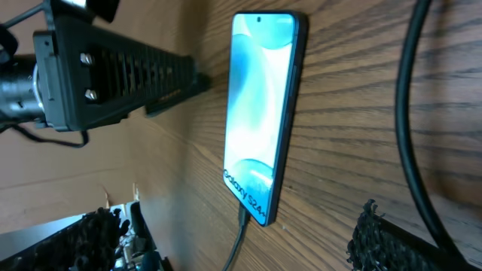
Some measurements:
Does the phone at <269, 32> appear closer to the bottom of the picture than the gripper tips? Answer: no
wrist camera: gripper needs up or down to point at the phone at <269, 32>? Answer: up
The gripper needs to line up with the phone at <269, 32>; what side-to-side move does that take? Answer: 2.0 cm right
